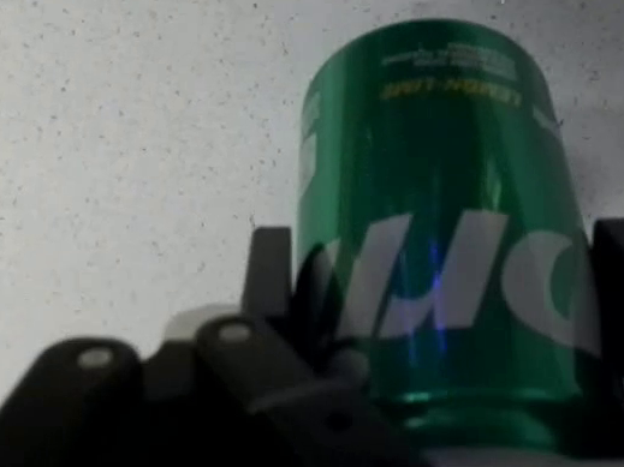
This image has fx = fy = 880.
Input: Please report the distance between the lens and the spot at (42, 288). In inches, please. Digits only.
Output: 21.6
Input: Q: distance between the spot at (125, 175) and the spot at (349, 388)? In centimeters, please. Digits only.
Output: 40.0
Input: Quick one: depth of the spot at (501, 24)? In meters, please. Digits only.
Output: 0.404
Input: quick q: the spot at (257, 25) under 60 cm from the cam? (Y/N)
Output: Y
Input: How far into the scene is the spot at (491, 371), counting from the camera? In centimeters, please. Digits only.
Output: 12.9
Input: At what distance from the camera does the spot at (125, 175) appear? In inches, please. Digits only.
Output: 19.1
